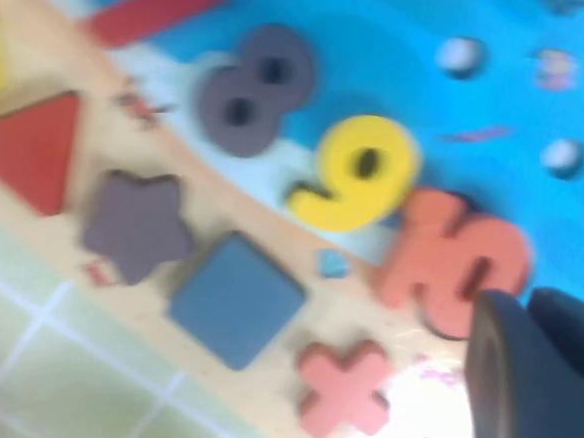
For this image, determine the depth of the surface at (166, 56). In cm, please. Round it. 17 cm
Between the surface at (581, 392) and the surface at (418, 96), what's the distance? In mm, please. 114 mm
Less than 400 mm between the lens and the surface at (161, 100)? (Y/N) Y
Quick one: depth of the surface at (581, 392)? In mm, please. 77 mm
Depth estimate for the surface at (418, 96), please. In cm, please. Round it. 17 cm
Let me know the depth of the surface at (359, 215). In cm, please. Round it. 17 cm
